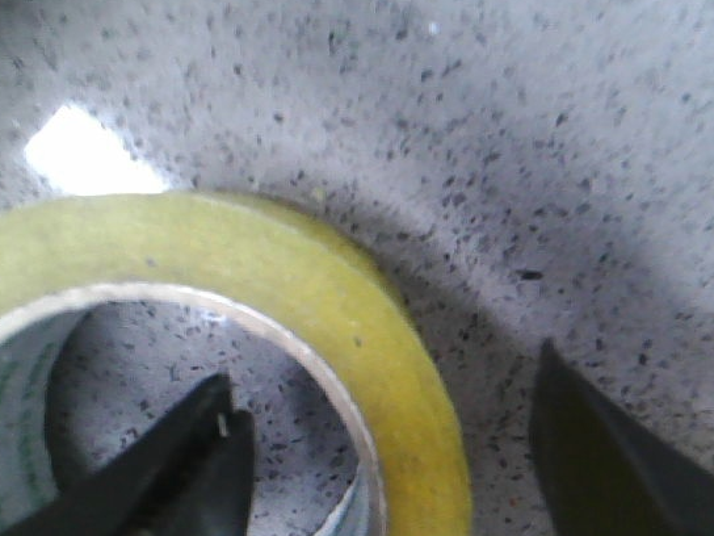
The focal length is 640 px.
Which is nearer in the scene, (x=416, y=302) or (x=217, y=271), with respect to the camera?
(x=217, y=271)

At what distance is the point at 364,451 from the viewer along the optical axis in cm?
11.0

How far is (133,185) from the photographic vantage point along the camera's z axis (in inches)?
5.88

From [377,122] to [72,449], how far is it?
10.5 cm

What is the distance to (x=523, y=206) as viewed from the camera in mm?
152

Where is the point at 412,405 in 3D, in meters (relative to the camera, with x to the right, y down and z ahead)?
(0.009, 0.023, 0.108)

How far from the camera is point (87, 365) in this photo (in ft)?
0.508

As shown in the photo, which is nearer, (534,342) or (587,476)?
(587,476)

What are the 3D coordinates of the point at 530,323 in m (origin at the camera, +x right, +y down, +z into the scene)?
(0.042, 0.013, 0.156)

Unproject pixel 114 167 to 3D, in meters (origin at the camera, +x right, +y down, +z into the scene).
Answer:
(-0.055, -0.023, 0.149)

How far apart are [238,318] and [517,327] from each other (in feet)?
0.251

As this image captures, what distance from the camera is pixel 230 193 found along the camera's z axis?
14.7 cm

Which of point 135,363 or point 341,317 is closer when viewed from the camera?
point 341,317

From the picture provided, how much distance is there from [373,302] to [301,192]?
52mm

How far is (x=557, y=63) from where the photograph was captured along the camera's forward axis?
148 mm

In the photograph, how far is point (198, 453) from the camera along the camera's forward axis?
9.5 centimetres

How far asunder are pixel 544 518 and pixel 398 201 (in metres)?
0.086

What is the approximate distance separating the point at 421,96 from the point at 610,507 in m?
0.096

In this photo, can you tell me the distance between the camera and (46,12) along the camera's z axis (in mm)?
143

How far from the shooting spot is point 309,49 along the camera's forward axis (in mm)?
146

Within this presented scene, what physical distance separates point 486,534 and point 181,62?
0.133 m
